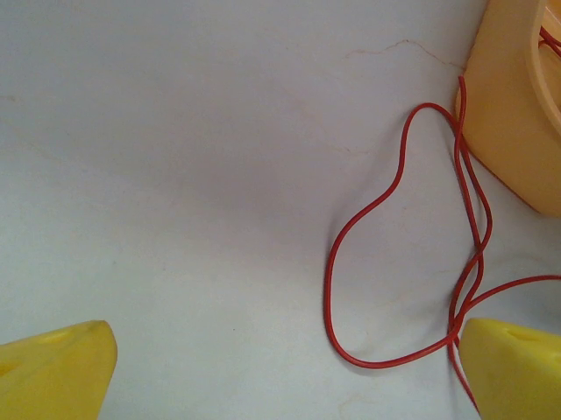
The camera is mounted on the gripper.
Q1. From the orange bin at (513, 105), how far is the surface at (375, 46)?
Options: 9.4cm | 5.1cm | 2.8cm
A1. 9.4cm

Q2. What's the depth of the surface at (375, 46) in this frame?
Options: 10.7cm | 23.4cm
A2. 23.4cm

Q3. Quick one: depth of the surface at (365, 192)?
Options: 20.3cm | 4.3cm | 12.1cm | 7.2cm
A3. 20.3cm

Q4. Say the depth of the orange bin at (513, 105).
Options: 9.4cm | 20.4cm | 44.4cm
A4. 20.4cm

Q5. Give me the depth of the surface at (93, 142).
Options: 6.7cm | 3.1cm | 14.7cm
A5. 14.7cm

